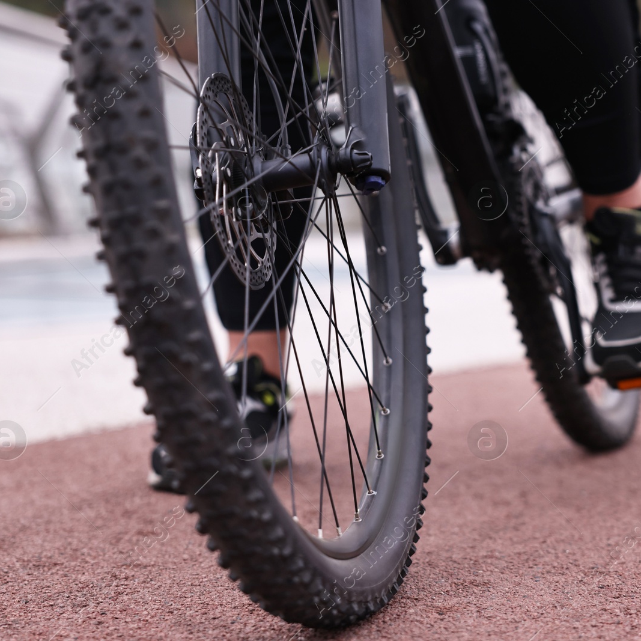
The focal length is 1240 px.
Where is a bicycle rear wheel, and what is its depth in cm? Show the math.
Pixel: (559, 302)
Endpoints: (521, 117), (596, 449)
Size in pixels = √((596 − 521)² + (449 − 117)²) = 340 px
Actual size ≈ 39.9 cm
Depth = focal length × actual size ÷ size in pixels = 1240 × 39.9 ÷ 340 = 145.5 cm
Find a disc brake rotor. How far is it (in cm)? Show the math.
Pixel: (236, 181)
Endpoints: (213, 75), (257, 288)
Size in pixels = √((257 − 213)² + (288 − 75)²) = 217 px
Actual size ≈ 18.2 cm
Depth = focal length × actual size ÷ size in pixels = 1240 × 18.2 ÷ 217 = 104.0 cm
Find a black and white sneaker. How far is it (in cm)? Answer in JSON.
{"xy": [637, 299], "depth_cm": 135.0}
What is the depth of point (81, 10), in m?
0.882
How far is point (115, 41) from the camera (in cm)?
87.4
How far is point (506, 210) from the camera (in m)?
1.362
